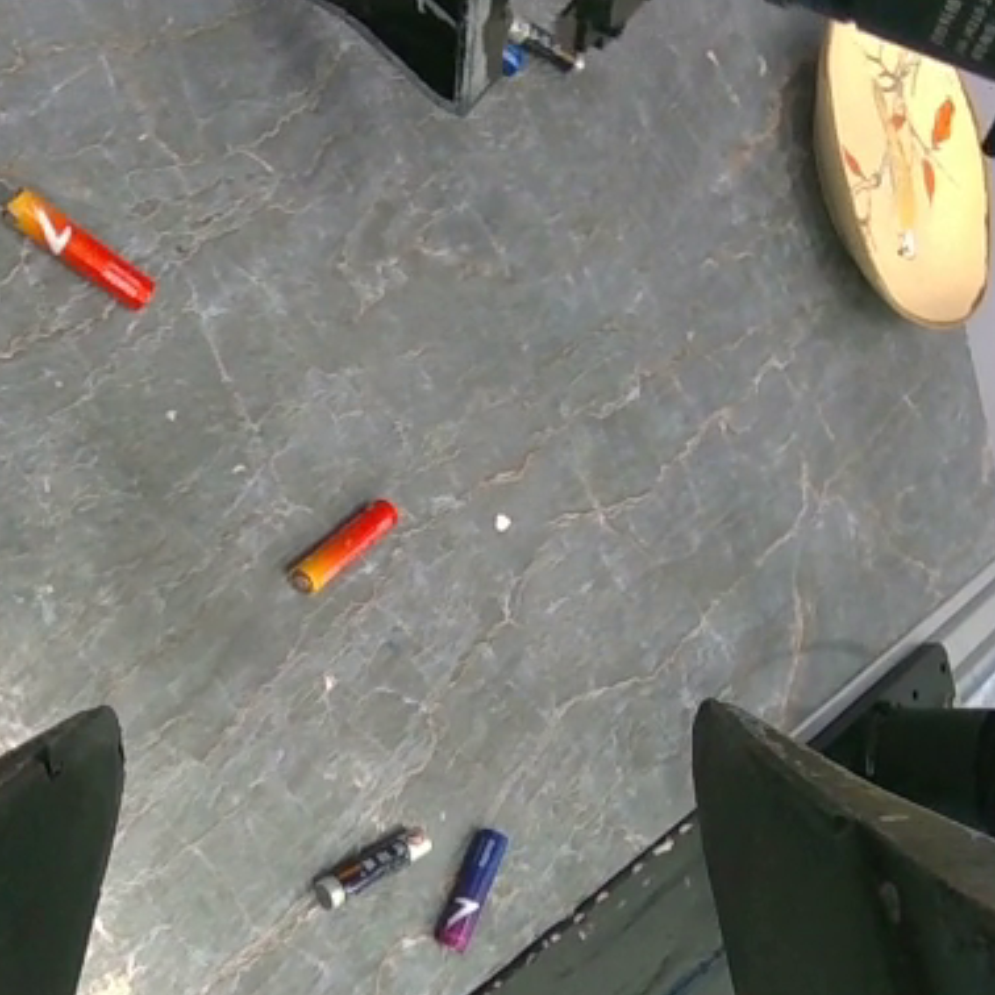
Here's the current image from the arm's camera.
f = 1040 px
The arm's lateral step to align the jaws with the orange battery at (30,211) is 10.0 cm to the left.
The sideways correction needed to align the end effector with the blue battery at (475,880) is 2.2 cm to the right.
The approach-axis offset between the TCP and the blue battery at (475,880) is 7.4 cm.
The remaining forward travel before the fingers are even with the orange battery at (30,211) is 17.2 cm.
